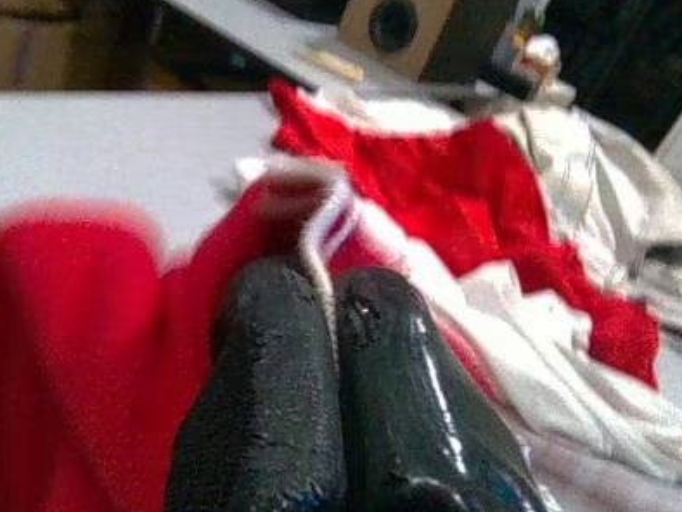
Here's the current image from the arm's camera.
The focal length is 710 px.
(1) pixel (336, 70) or pixel (499, 265) nearer to camera
Solution: Between pixel (336, 70) and pixel (499, 265), the one closer to the camera is pixel (499, 265).
(2) What's the camera depth reading for pixel (328, 455)? A rough figure will do.
Solution: The camera sees pixel (328, 455) at a depth of 6 centimeters.
(3) How far is pixel (499, 265) away from pixel (336, 70)? A rough figure will do.
Solution: A string stretched from pixel (499, 265) to pixel (336, 70) would measure 64 centimeters.
(4) For this image, is the camera closer to pixel (386, 396) or not, when compared with pixel (485, 281)?
Solution: yep
(5) At what distance from the camera does pixel (463, 391) appear? A rough figure will do.
Solution: Pixel (463, 391) has a depth from the camera of 7 centimeters.
(6) Pixel (634, 450) — depth? A rough figure will do.
Solution: From the viewpoint of this photo, pixel (634, 450) is 55 centimeters away.
(7) Please determine how far apart pixel (634, 450) and pixel (328, 455) are. A rough figure will do.
Solution: Measured in 3D, the distance from pixel (634, 450) to pixel (328, 455) is 55 centimeters.
(8) What's the straight distance from pixel (485, 281) over to pixel (463, 391)? A rough figure will do.
Solution: Pixel (485, 281) and pixel (463, 391) sit about 54 centimeters from each other.
